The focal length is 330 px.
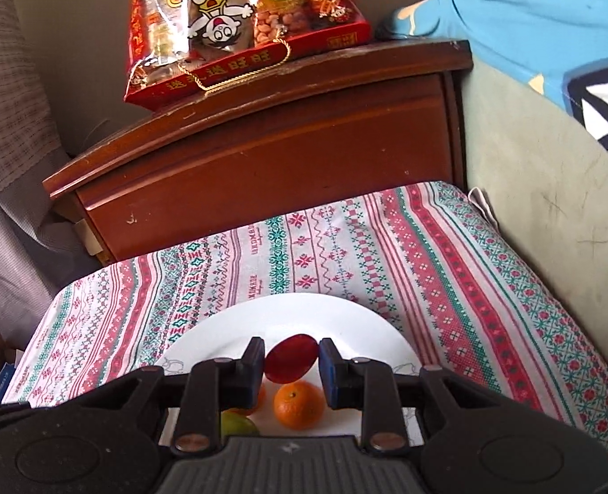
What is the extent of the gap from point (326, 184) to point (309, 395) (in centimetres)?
22.7

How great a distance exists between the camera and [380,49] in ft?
0.835

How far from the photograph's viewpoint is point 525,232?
24.3 centimetres

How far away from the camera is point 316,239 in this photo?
0.327 meters

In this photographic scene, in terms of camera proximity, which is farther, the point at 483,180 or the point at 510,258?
the point at 483,180

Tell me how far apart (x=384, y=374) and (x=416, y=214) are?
26.4 centimetres

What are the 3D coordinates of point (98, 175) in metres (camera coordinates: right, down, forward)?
(-0.224, -0.083, 0.309)

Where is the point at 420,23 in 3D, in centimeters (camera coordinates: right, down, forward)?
(14.6, -27.9, 32.4)

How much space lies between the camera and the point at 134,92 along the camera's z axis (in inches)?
17.91

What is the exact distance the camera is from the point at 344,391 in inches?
3.67

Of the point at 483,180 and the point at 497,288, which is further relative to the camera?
the point at 483,180

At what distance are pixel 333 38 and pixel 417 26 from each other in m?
0.128

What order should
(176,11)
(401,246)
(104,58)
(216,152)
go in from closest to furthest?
(401,246)
(216,152)
(176,11)
(104,58)

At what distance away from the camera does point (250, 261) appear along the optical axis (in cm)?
33.1

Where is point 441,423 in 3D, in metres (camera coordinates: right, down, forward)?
(0.032, 0.039, 0.063)

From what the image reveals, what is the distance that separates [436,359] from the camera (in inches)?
7.59

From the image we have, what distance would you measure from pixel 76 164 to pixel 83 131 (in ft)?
1.667

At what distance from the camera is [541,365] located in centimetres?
15.5

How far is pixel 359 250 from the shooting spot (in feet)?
0.995

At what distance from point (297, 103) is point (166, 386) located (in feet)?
0.899

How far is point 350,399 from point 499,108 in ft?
0.878

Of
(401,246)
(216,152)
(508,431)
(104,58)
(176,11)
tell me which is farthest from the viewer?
(104,58)

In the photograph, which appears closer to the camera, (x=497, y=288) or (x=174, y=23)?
(x=497, y=288)
